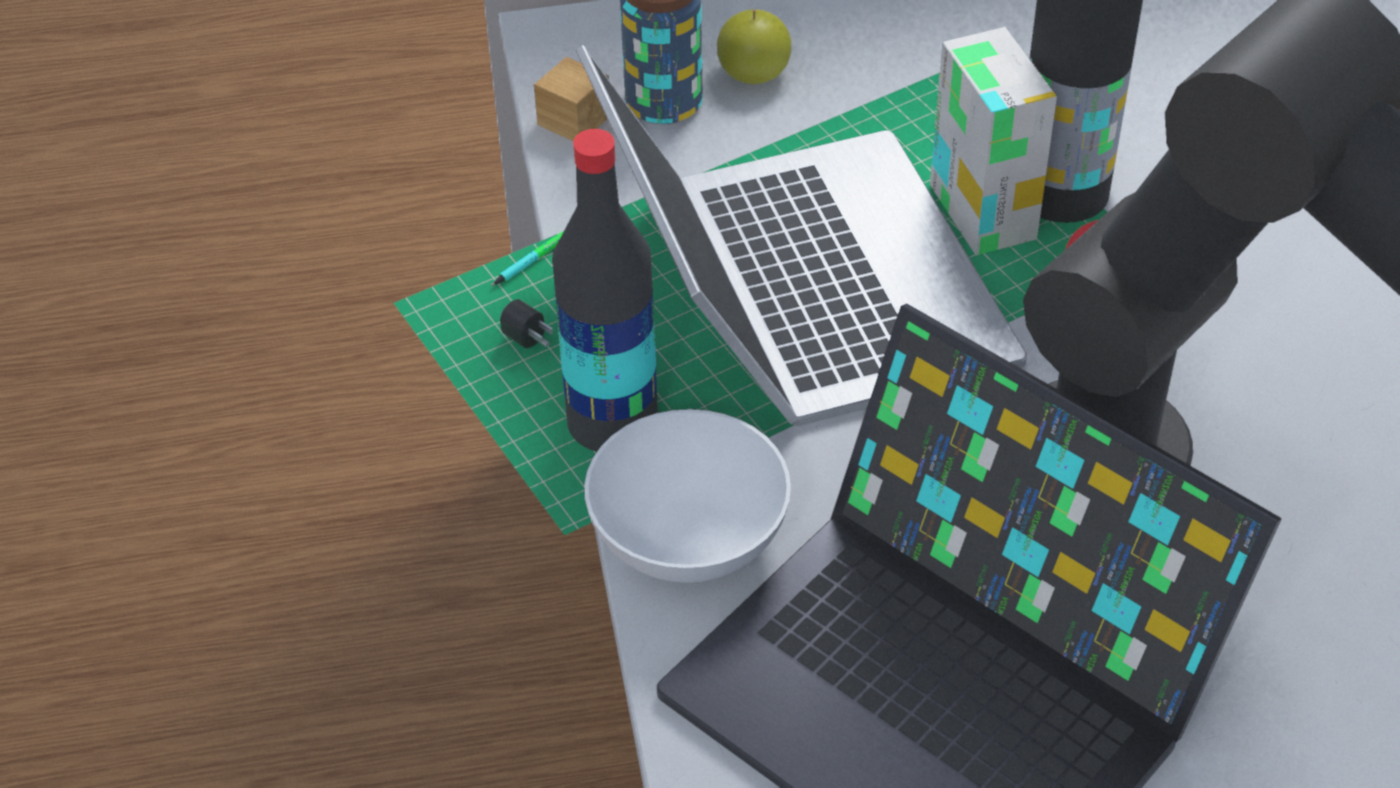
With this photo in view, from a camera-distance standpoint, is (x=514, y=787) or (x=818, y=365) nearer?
(x=818, y=365)

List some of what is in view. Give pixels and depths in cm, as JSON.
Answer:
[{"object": "bottle", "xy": [603, 303], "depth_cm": 160.6}, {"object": "pen", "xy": [527, 260], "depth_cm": 187.8}]

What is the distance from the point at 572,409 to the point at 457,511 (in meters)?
0.93

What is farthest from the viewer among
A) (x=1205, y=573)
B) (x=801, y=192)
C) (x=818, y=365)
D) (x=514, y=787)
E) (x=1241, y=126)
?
(x=514, y=787)

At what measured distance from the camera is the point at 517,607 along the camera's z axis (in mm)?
2517

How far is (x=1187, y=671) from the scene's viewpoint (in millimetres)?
1504

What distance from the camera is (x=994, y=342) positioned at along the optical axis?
1796 millimetres

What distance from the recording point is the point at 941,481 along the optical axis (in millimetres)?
1593

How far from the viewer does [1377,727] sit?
1545 millimetres

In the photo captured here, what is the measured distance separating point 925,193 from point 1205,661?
588 mm

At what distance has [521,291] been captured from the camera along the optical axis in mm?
1863

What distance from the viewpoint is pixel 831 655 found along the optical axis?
1.58 metres

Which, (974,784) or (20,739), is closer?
(974,784)

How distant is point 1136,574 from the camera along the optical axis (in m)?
1.51

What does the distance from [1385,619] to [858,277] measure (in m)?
0.53

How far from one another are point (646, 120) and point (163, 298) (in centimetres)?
111.2

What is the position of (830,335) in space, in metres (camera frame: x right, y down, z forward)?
(0.111, -0.050, 1.803)

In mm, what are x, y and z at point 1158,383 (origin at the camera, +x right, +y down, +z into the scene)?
(346, -8, 1598)
